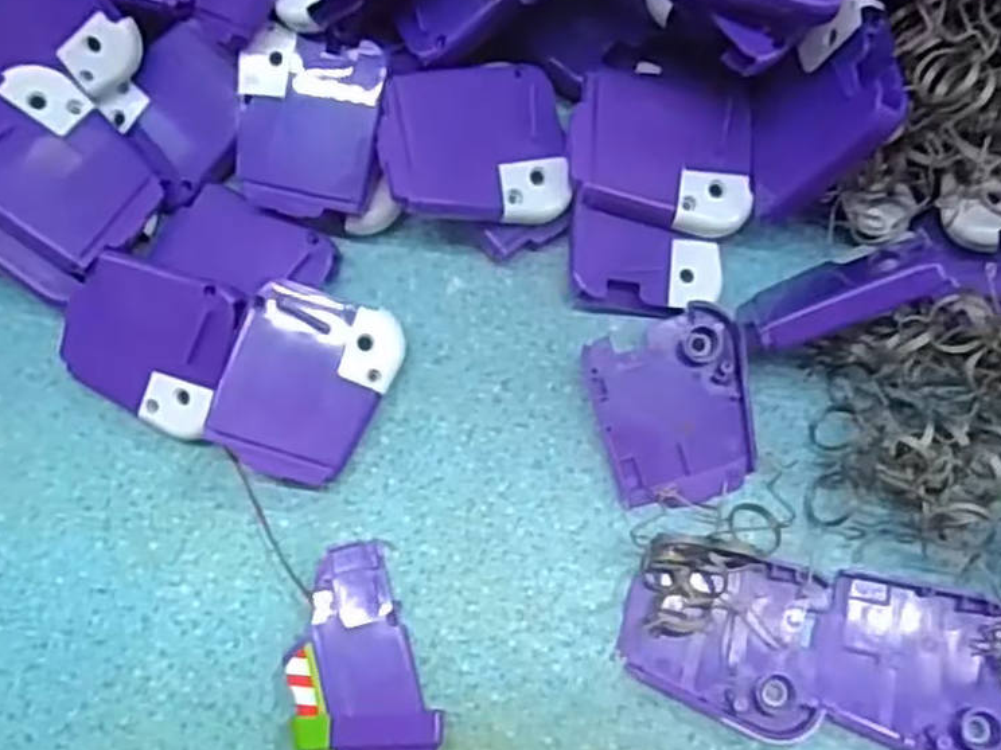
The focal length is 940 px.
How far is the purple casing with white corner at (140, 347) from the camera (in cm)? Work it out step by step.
Opposite edges: (65, 312), (226, 367)
Real size: about 5.7 cm
Size in pixels = sqrt((226 - 65)^2 + (367 - 312)^2) = 170 px
Depth = focal length * real size / size in pixels = 940 * 5.7 / 170 = 31.5 cm
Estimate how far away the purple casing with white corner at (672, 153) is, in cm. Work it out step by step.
Opposite edges: (568, 153), (751, 153)
Real size: about 6.1 cm
Size in pixels = 751 - 568 = 183 px
Depth = focal length * real size / size in pixels = 940 * 6.1 / 183 = 31.3 cm
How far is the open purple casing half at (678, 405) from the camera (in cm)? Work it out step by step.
Opposite edges: (652, 324), (707, 502)
Real size: about 6.2 cm
Size in pixels = sqrt((707 - 652)^2 + (502 - 324)^2) = 186 px
Depth = focal length * real size / size in pixels = 940 * 6.2 / 186 = 31.3 cm
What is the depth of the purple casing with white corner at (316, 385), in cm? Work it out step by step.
Opposite edges: (340, 300), (269, 477)
Real size: about 6.3 cm
Size in pixels = sqrt((340 - 269)^2 + (477 - 300)^2) = 191 px
Depth = focal length * real size / size in pixels = 940 * 6.3 / 191 = 31.0 cm
